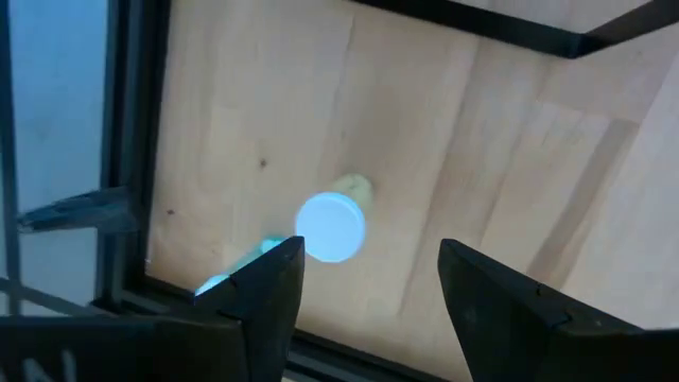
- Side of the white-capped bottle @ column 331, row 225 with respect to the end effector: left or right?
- Left.
